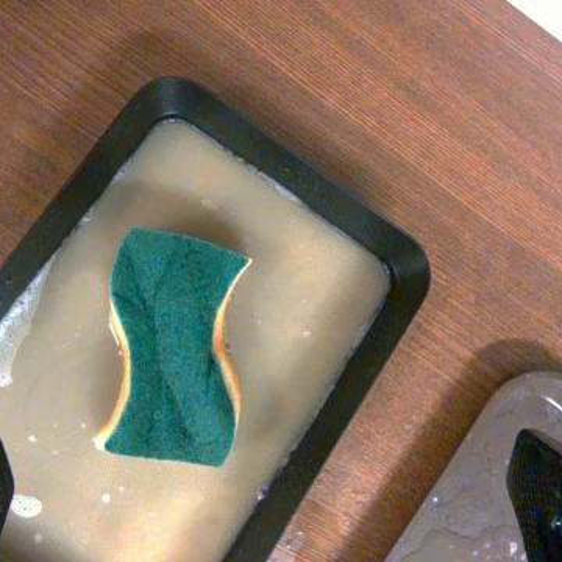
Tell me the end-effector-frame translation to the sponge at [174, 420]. 0.045 m to the left, 0.102 m down and 0.127 m forward
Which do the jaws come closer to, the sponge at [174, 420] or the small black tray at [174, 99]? the sponge
